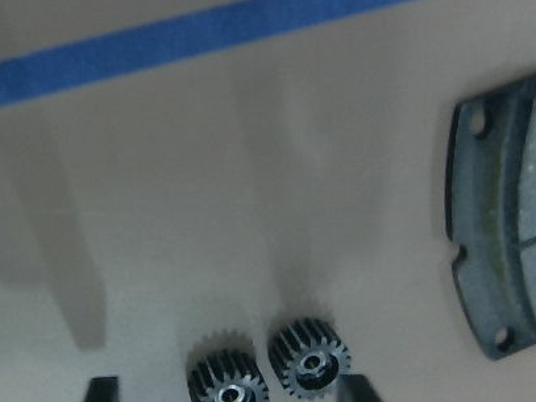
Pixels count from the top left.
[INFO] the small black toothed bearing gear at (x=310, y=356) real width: 2.1 cm
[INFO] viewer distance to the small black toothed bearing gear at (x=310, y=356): 17.7 cm
